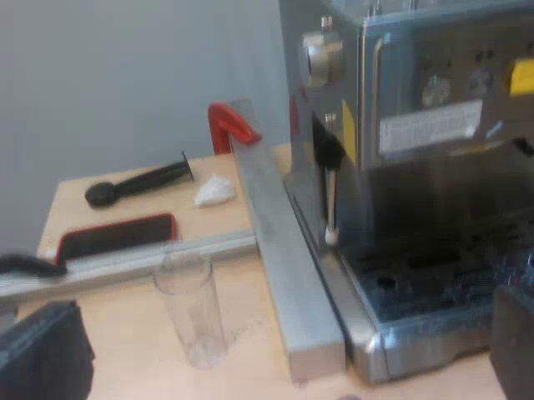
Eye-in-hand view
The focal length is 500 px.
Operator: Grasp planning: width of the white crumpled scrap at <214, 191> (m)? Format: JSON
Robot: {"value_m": 0.049}
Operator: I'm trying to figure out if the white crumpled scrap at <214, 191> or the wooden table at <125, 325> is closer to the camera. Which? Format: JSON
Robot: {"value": "wooden table"}
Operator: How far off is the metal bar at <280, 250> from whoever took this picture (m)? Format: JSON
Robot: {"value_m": 0.552}
